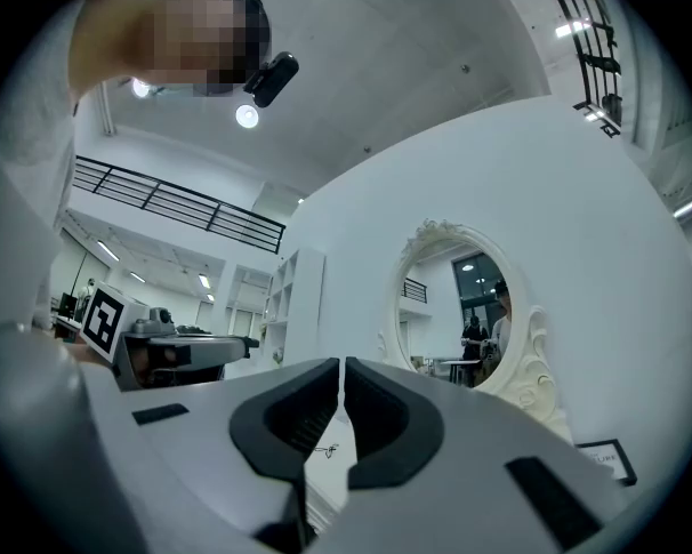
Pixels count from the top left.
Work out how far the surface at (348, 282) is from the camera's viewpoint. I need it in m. 1.140 m.
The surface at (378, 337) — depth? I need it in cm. 75.8 cm.
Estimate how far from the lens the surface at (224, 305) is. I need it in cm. 269.7 cm.
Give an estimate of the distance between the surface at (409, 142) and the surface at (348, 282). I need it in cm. 109.5 cm.
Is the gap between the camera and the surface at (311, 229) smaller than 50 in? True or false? False.
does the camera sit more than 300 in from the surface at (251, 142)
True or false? False.
